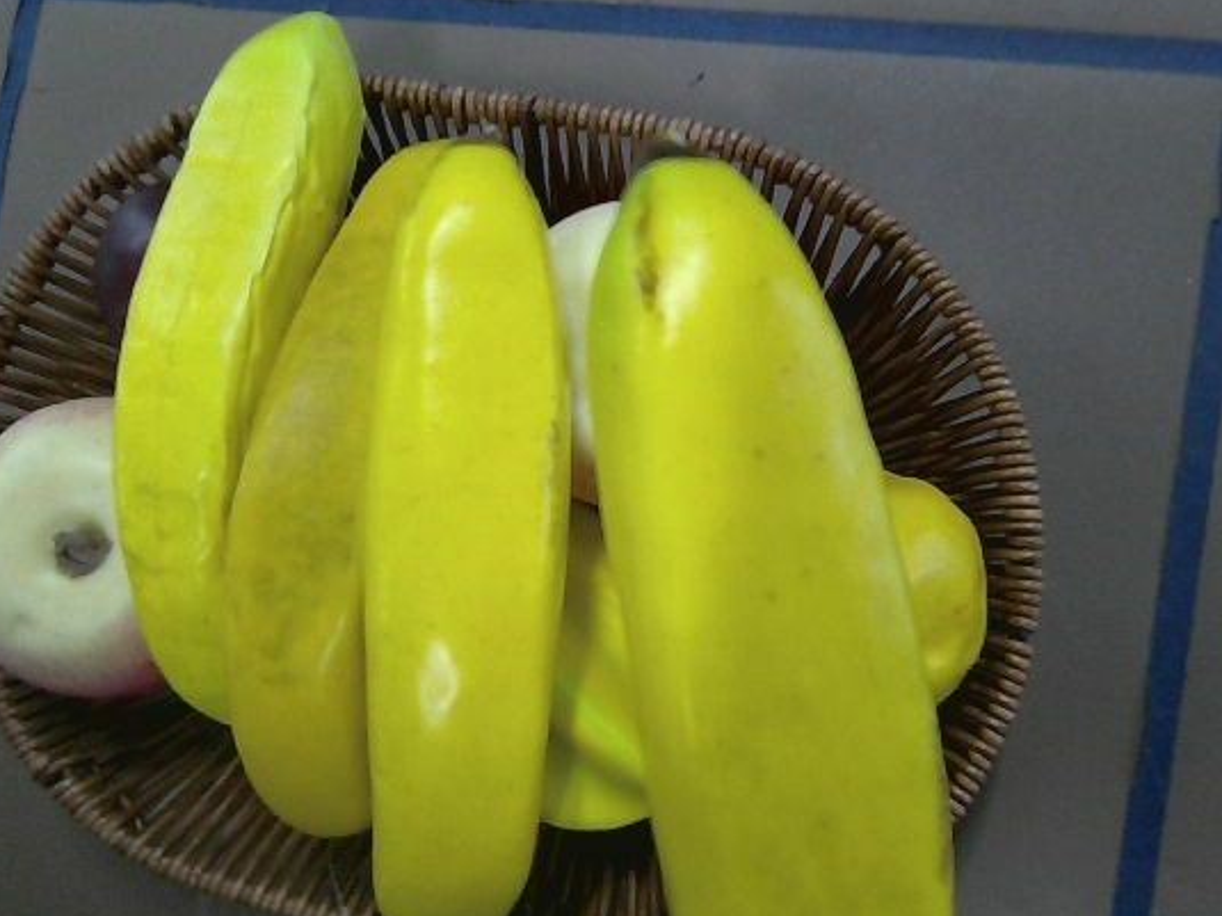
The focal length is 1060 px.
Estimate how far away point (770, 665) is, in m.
0.127
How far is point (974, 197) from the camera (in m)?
0.309
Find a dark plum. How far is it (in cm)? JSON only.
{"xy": [131, 225], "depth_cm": 29.0}
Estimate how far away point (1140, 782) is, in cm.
29.2
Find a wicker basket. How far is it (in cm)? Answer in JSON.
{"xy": [142, 770], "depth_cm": 30.8}
